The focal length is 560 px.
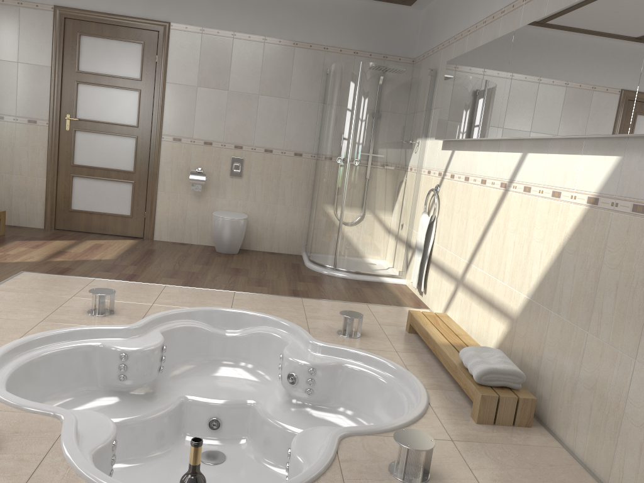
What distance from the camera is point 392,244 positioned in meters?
5.05

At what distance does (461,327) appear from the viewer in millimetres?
3437

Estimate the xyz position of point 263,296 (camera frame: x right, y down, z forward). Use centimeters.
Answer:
(-43, 41, 411)

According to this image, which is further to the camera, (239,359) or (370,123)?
(370,123)

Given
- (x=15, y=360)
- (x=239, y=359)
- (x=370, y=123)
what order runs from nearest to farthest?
(x=15, y=360)
(x=239, y=359)
(x=370, y=123)

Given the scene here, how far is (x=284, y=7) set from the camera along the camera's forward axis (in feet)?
17.8

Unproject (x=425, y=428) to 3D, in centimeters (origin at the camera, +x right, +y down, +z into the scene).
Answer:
(44, 80, 237)

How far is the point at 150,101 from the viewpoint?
5480mm

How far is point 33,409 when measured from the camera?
2.11 m

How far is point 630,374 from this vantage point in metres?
2.02

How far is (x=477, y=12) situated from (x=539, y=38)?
131 centimetres

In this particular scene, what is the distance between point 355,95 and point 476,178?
1.63 metres

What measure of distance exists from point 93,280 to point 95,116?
2211 mm

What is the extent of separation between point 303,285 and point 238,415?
4.92ft

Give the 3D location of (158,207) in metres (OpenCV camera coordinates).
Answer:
(-1.65, -0.35, 5.64)

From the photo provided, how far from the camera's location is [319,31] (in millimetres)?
5510

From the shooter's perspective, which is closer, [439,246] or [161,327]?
[161,327]

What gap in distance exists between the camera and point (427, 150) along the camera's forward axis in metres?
4.85

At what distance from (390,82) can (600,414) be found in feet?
11.1

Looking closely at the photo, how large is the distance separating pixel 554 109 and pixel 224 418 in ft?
7.95

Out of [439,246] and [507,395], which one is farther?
[439,246]

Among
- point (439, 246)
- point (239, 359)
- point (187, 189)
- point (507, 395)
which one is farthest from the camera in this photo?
point (187, 189)

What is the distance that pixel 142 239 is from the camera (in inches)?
223
